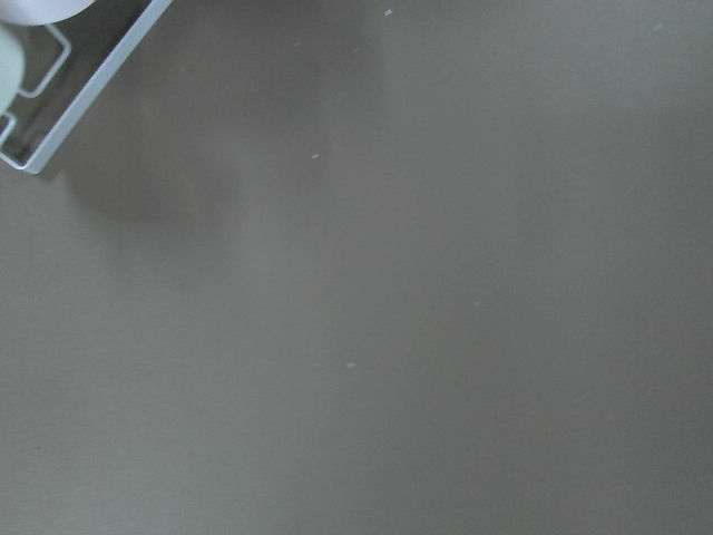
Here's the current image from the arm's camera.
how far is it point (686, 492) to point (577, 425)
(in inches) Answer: 3.2
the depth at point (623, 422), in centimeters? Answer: 33.3
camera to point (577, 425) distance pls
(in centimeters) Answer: 33.4
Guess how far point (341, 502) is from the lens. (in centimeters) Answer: 33.3
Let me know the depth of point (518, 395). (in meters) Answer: 0.335
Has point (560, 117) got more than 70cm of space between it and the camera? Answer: No.
